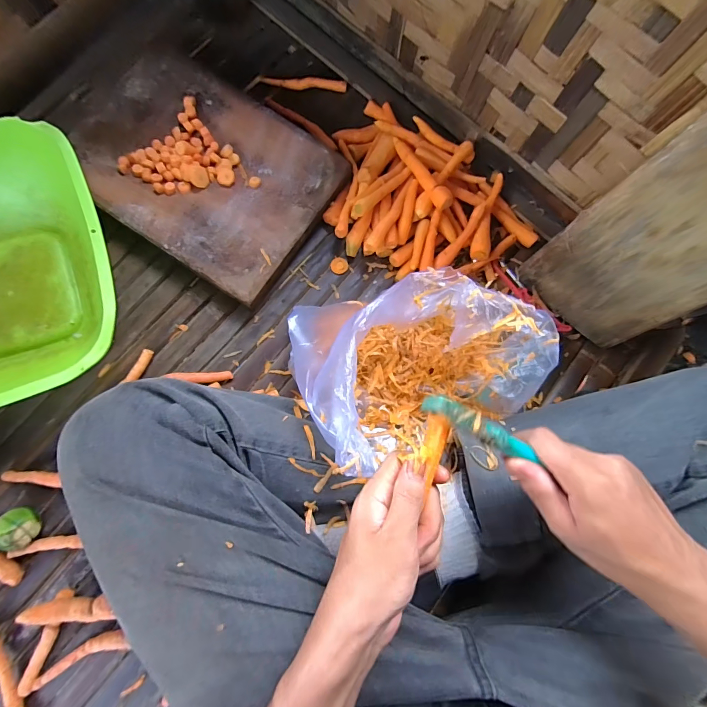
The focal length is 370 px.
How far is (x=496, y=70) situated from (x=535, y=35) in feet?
0.17

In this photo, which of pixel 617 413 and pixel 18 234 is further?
pixel 18 234

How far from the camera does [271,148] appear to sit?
0.47 meters

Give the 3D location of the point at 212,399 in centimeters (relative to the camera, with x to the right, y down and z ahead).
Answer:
(-12.4, 4.0, 32.1)

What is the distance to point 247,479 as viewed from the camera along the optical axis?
303 millimetres

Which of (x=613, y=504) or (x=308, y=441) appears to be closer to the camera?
(x=613, y=504)

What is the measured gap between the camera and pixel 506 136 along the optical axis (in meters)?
0.46

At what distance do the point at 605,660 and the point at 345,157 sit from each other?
0.58 metres

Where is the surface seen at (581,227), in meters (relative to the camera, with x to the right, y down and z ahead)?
(0.248, -0.137, 0.401)

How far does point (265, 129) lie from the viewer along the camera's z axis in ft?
1.54

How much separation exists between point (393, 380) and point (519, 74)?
0.35 meters

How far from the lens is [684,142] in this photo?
31.1 centimetres

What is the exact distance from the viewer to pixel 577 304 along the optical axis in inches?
18.08

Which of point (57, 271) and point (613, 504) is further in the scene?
point (57, 271)

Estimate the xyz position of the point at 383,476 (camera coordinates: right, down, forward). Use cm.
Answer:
(2.1, 8.9, 26.7)

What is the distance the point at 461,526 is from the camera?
0.34m

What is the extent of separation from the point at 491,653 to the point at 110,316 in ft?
1.45

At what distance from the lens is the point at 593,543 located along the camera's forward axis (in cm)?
24.7

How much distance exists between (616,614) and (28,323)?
25.42 inches

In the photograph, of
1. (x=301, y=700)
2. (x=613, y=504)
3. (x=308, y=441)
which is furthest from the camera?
(x=308, y=441)

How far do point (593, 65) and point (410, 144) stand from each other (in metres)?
0.20

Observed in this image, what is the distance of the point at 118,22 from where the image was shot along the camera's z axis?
48.7 centimetres

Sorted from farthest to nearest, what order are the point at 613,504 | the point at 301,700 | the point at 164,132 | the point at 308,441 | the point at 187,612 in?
the point at 164,132, the point at 308,441, the point at 187,612, the point at 613,504, the point at 301,700
